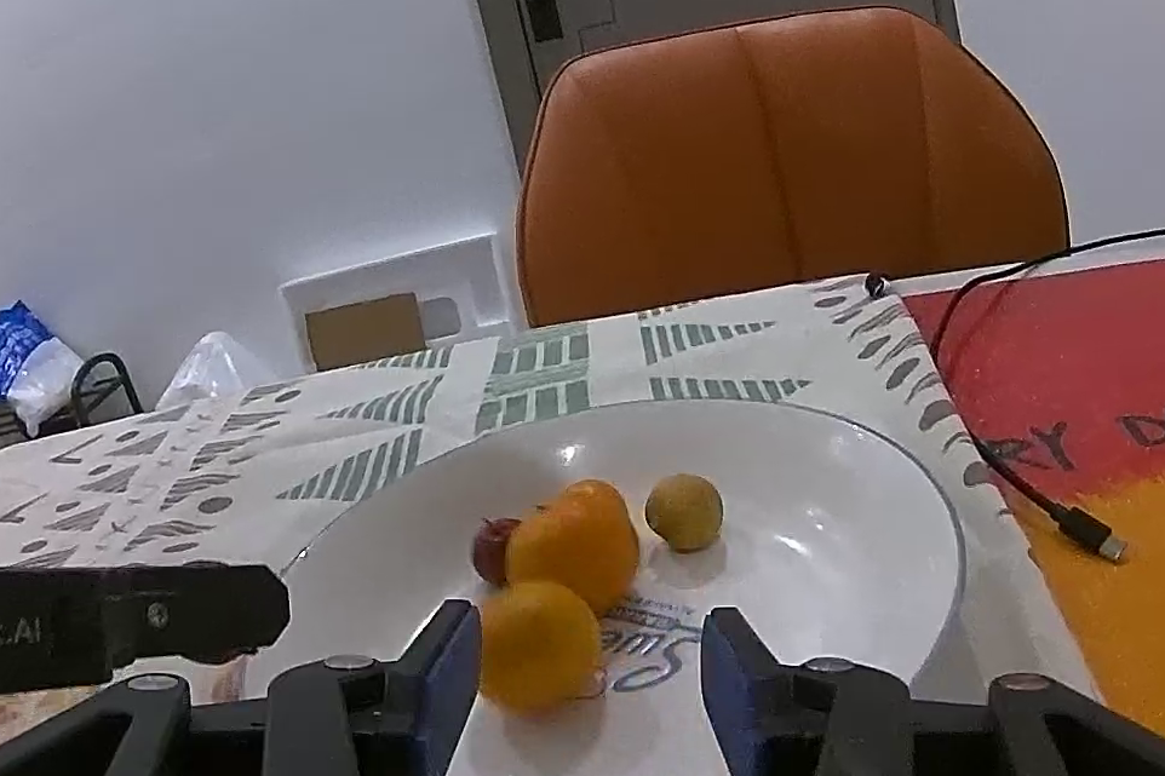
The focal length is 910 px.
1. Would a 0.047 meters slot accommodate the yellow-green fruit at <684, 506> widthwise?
yes
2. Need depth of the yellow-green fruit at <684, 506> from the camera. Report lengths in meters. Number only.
0.293
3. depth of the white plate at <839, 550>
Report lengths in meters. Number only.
0.267
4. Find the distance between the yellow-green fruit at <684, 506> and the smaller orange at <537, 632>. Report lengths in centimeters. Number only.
7.9
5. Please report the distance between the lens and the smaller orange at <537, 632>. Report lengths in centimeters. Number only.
23.4
